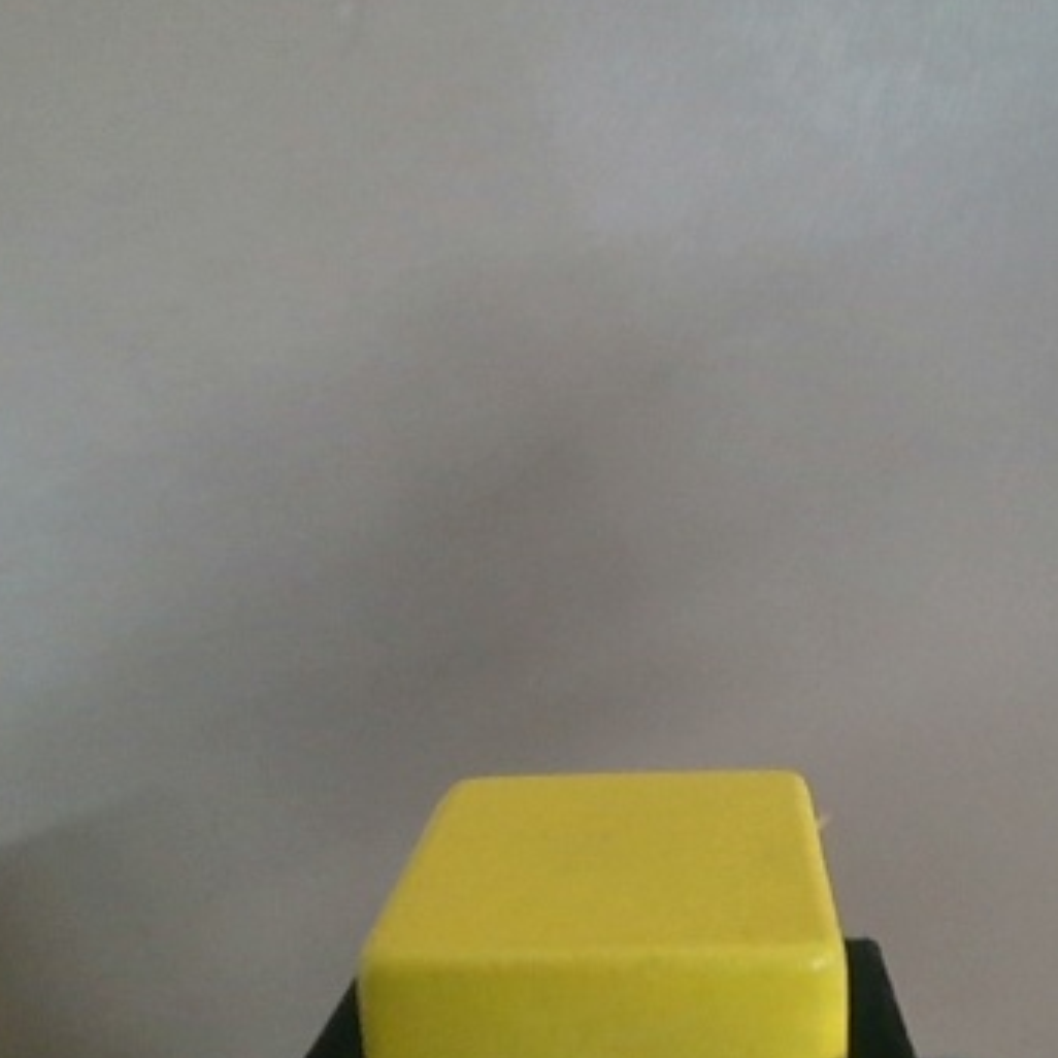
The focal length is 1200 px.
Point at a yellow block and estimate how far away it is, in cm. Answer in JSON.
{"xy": [604, 972], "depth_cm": 12.6}
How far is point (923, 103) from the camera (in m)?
0.353
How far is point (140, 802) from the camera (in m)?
0.416
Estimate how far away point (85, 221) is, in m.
0.362
